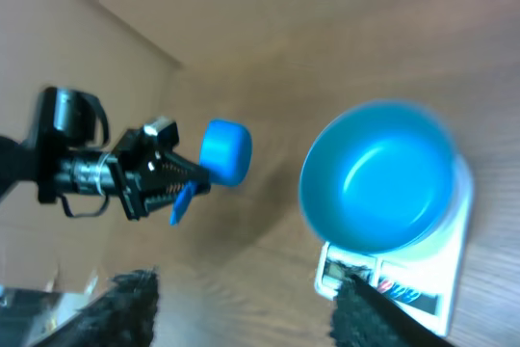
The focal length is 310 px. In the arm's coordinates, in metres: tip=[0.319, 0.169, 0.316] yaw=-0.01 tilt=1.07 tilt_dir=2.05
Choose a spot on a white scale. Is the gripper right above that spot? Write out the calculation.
White scale: at (412, 273)
Going straight down, the gripper lands at: (463, 314)
Gap right in the picture ≈ -0.034 m
Gap up in the picture ≈ 0.041 m
Picture right, in the arm's axes = (cos(yaw), sin(yaw)) = (cos(-0.01), sin(-0.01)) = (1.000, -0.010)
Picture up, in the arm's axes = (-sin(yaw), cos(yaw)) = (0.010, 1.000)
Move = gap right × picture right + gap up × picture up = -0.034 × (1.000, -0.010) + 0.041 × (0.010, 1.000) = (-0.034, 0.041) m
New position = tip + move = (0.319, 0.169) + (-0.034, 0.041) = (0.285, 0.210) m
Distance to move = √((-0.034)² + 0.041²) = 0.053 m
Lined up (within 0.02 m)? 0.053 ≥ 0.02, so no
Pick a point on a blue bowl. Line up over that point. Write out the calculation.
Blue bowl: at (376, 187)
Going straight down, the gripper lands at: (463, 314)
Gap right in the picture ≈ -0.051 m
Gap up in the picture ≈ 0.142 m
Picture right, in the arm's axes = (cos(yaw), sin(yaw)) = (cos(-0.01), sin(-0.01)) = (1.000, -0.010)
Picture up, in the arm's axes = (-sin(yaw), cos(yaw)) = (0.010, 1.000)
Move = gap right × picture right + gap up × picture up = -0.051 × (1.000, -0.010) + 0.142 × (0.010, 1.000) = (-0.050, 0.143) m
New position = tip + move = (0.319, 0.169) + (-0.050, 0.143) = (0.269, 0.312) m
Distance to move = √((-0.050)² + 0.143²) = 0.151 m
Lined up before moving (within 0.02 m)? 0.151 ≥ 0.02, so no
